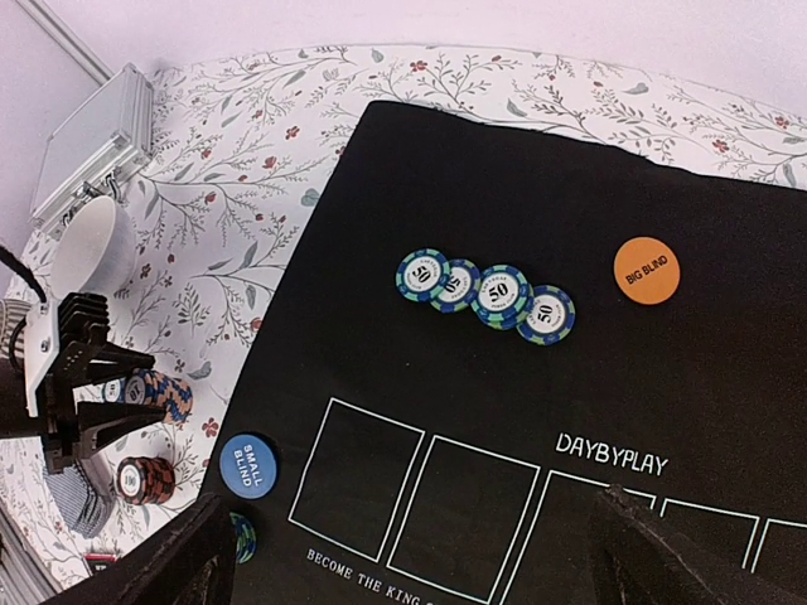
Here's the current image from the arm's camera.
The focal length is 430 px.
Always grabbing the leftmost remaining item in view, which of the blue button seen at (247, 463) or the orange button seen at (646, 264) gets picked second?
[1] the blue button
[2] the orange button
[2] the orange button
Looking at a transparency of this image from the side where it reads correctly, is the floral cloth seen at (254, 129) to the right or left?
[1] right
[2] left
[2] left
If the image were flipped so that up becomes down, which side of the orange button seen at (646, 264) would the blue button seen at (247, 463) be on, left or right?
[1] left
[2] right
[1] left
